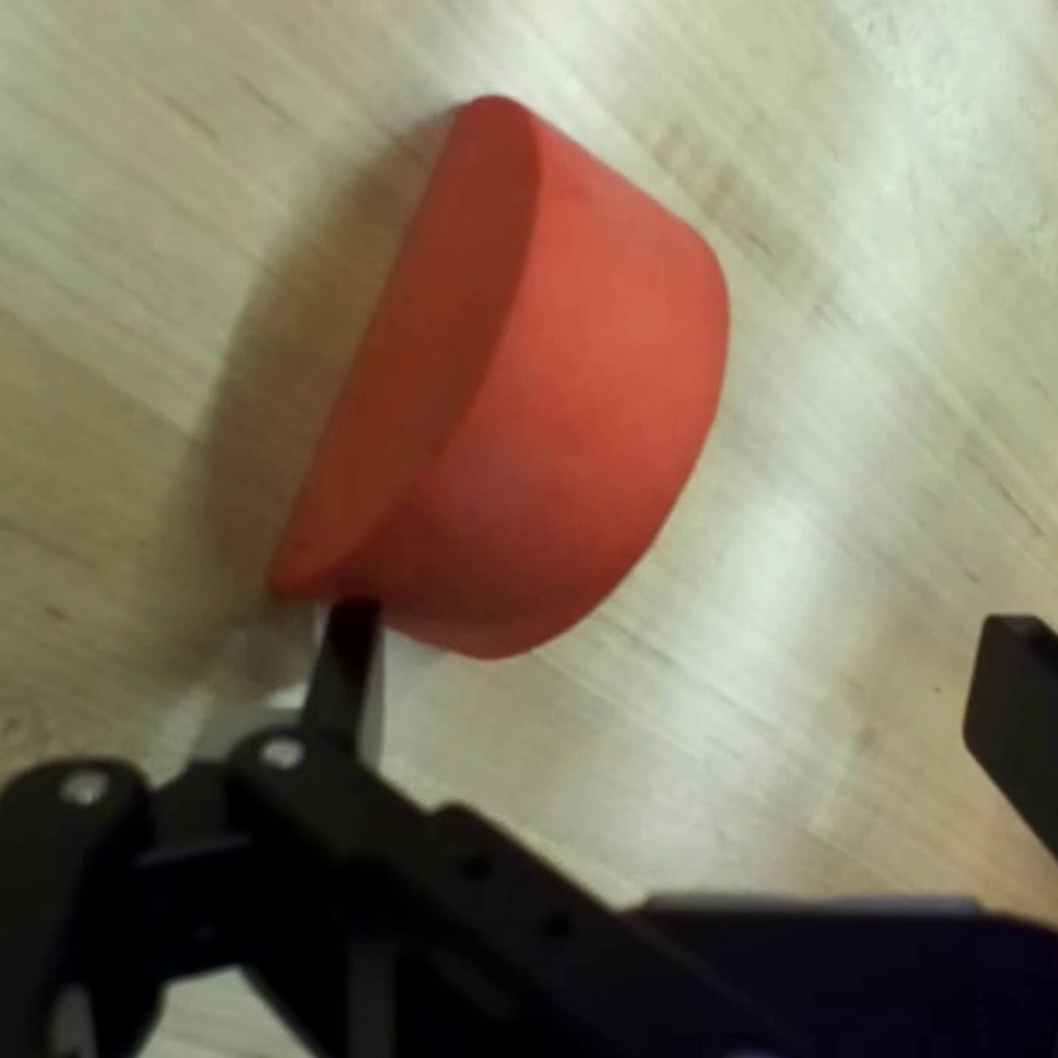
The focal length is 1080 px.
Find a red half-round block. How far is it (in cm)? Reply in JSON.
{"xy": [525, 409], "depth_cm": 13.6}
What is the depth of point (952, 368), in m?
0.236
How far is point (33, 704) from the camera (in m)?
0.154
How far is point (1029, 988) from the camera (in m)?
0.086
